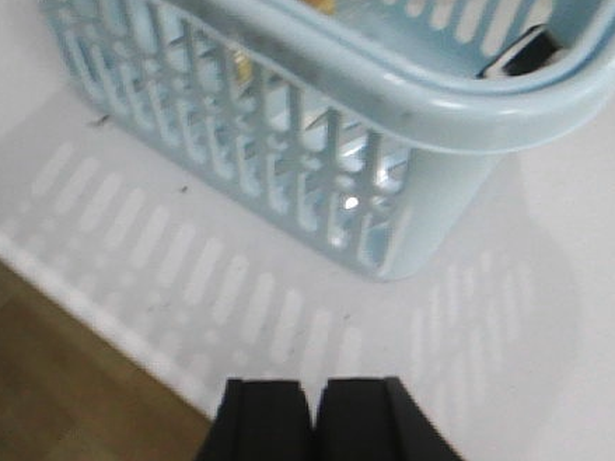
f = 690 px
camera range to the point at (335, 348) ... 372 mm.
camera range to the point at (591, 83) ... 221 mm.
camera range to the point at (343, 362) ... 368 mm.
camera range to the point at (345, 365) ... 367 mm.
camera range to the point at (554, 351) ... 379 mm.
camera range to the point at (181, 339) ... 369 mm.
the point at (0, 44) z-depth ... 468 mm.
